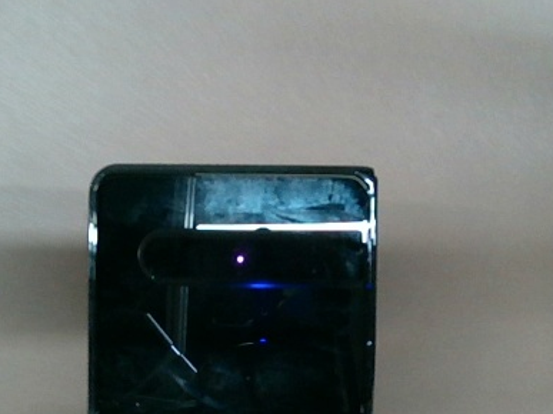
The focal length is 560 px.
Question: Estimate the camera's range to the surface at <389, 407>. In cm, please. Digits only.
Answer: 21.1

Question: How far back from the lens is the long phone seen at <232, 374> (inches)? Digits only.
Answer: 5.0

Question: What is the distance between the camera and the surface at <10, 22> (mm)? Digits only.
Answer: 160

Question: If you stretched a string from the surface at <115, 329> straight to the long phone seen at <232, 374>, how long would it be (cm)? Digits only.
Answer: 3.0

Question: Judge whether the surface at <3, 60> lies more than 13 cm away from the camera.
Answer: Yes.

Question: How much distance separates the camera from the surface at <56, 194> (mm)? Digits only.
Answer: 167

